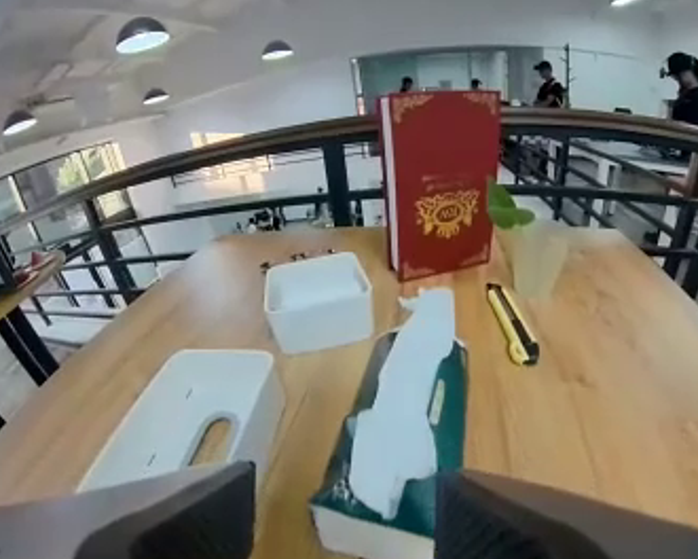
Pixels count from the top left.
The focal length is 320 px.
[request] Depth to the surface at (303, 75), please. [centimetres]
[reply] 526.7 cm
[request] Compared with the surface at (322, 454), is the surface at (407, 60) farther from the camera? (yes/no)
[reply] Yes
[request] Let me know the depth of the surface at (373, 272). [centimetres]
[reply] 54.6 cm
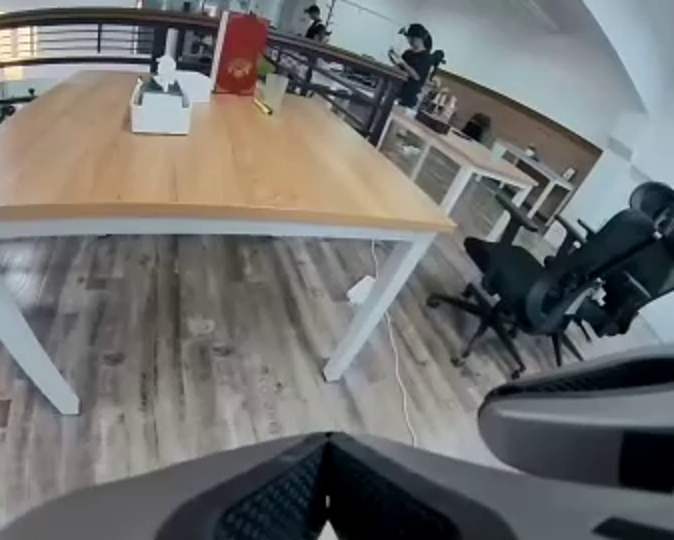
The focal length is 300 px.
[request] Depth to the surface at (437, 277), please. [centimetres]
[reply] 197.5 cm
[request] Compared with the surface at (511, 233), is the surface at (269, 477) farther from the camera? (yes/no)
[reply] No
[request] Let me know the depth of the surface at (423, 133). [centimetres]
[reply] 186.1 cm
